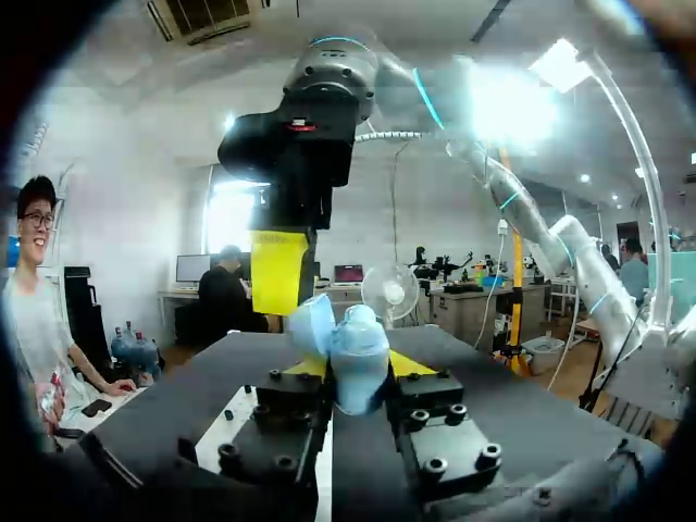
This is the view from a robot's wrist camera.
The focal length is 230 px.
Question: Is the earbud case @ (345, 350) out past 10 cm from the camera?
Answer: no

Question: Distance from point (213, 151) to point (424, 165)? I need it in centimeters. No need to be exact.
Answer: roughly 283 cm

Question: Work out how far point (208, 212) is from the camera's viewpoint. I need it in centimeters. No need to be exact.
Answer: roughly 268 cm

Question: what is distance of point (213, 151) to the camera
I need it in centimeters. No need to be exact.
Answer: roughly 228 cm

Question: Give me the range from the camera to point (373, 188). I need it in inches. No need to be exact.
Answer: roughly 109 in

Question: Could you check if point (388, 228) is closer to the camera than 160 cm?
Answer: no

